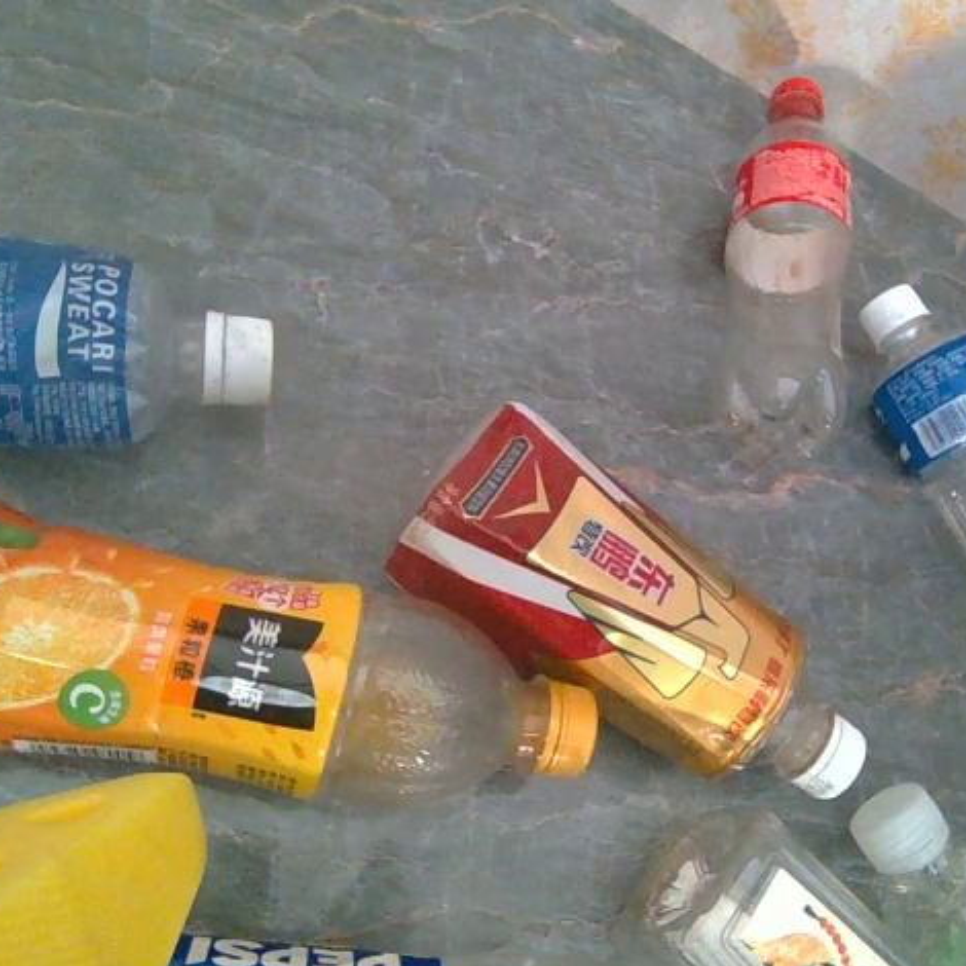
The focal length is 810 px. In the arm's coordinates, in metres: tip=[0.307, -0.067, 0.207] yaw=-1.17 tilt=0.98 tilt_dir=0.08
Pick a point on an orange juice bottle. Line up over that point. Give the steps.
Orange juice bottle: pixel (85, 646)
Where the gripper would land: (342, 856)
Gap right in the image ≈ -0.076 m
Gap up in the image ≈ 0.045 m
Image right, in the arm's axes = (cos(yaw), sin(yaw)) = (cos(-1.17), sin(-1.17)) = (0.390, -0.921)
Image up, in the arm's axes = (-sin(yaw), cos(yaw)) = (0.921, 0.390)
Move = gap right × image right + gap up × image up = -0.076 × (0.390, -0.921) + 0.045 × (0.921, 0.390) = (0.012, 0.088) m
Target = tip + move = (0.307, -0.067) + (0.012, 0.088) = (0.319, 0.021) m
Distance to move = √(0.012² + 0.088²) = 0.089 m
Lined up before the move (within 0.02 m)? 0.089 ≥ 0.02, so no
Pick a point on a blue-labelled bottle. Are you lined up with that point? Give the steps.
Blue-labelled bottle: pixel (952, 405)
Where the gripper would land: (342, 856)
Gap right in the image ≈ 0.249 m
Gap up in the image ≈ 0.194 m
Image right, in the arm's axes = (cos(yaw), sin(yaw)) = (cos(-1.17), sin(-1.17)) = (0.390, -0.921)
Image up, in the arm's axes = (-sin(yaw), cos(yaw)) = (0.921, 0.390)
Move = gap right × image right + gap up × image up = 0.249 × (0.390, -0.921) + 0.194 × (0.921, 0.390) = (0.276, -0.154) m
Target = tip + move = (0.307, -0.067) + (0.276, -0.154) = (0.583, -0.221) m
Distance to move = √(0.276² + (-0.154)²) = 0.316 m
Lined up (within 0.02 m)? 0.316 ≥ 0.02, so no
